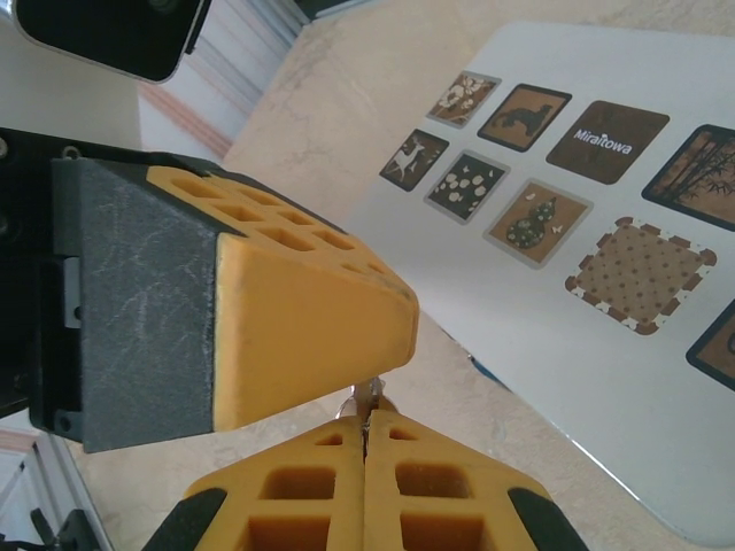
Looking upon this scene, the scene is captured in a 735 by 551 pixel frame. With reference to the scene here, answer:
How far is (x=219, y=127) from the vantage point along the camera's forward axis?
740 mm

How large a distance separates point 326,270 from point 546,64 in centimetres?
23.4

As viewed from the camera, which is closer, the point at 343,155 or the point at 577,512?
the point at 577,512

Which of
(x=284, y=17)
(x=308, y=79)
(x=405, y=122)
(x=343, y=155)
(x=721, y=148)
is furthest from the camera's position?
(x=284, y=17)

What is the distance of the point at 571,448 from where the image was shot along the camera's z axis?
0.780 ft

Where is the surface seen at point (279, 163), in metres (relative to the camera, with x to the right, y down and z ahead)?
(-0.108, -0.138, 0.572)

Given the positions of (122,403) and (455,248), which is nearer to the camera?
(122,403)

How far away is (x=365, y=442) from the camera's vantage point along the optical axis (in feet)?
0.26

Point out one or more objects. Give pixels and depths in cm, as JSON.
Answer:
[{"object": "key", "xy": [369, 397], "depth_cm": 9.6}]

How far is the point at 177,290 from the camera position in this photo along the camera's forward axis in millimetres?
80

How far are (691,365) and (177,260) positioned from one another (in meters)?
0.16

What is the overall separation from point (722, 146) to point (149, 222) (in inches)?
8.13

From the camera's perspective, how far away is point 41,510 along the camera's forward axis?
54.4 centimetres

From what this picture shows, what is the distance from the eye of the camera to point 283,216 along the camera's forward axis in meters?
0.11

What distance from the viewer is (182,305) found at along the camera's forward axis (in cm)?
8.0

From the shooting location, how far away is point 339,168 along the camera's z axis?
48.8cm

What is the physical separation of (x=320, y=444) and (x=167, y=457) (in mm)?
438

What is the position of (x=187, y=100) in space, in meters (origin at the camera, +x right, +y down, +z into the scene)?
(-0.275, -0.268, 0.699)
